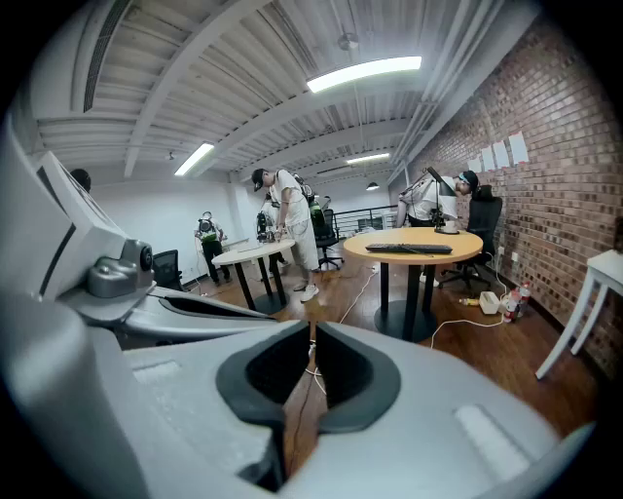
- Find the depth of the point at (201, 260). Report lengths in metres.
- 3.31 meters
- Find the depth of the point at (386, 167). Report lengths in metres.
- 4.83 meters
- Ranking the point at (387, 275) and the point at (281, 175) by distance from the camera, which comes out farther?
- The point at (281, 175)
